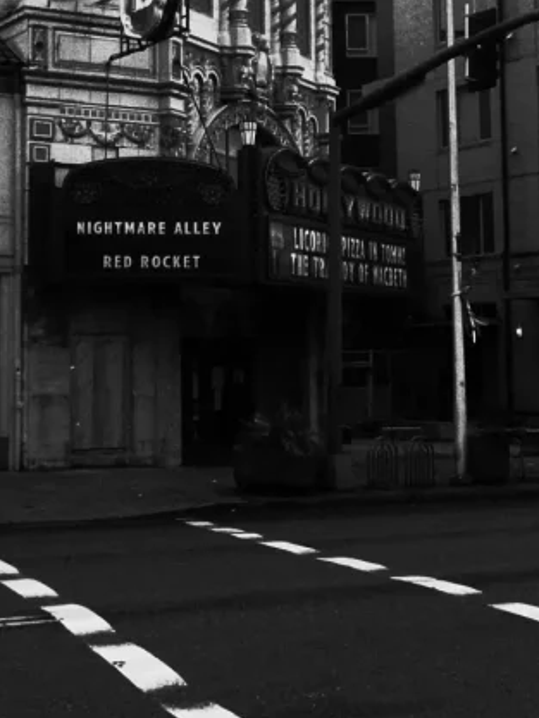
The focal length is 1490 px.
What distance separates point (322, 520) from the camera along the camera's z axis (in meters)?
19.5

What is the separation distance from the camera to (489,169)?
4402cm

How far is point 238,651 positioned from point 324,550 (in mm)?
5852

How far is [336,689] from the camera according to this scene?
8975mm

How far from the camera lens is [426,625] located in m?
11.0

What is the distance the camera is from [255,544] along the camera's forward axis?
16426 millimetres

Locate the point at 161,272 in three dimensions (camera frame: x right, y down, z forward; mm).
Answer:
(-1832, -1457, 25012)

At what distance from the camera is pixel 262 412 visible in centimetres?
3000

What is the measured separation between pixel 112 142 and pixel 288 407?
6.43 meters

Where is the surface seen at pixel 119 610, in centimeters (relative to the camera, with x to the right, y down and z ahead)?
(-115, 192, 1161)

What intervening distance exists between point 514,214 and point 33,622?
33.8 meters

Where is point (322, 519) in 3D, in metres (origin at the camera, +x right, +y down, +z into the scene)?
(0.69, 2.08, 19.82)

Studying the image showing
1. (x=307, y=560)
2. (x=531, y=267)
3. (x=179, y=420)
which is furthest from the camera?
(x=531, y=267)

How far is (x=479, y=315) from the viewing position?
1741 inches

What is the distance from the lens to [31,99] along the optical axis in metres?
25.6

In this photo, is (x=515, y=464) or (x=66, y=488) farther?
(x=515, y=464)

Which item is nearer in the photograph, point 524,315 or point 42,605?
point 42,605

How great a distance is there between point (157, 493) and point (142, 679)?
44.4ft

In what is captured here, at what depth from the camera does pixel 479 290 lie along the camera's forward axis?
44.0 meters

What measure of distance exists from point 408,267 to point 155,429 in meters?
7.17

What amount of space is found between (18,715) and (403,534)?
9.58m

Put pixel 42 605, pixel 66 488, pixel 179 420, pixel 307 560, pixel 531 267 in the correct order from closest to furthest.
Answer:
pixel 42 605
pixel 307 560
pixel 66 488
pixel 179 420
pixel 531 267
